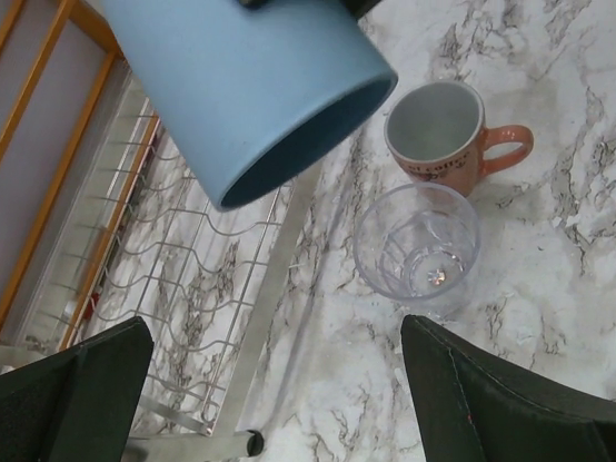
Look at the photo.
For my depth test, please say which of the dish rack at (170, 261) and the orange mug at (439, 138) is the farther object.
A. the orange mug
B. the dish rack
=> B. the dish rack
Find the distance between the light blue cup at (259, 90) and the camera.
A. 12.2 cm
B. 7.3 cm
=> A. 12.2 cm
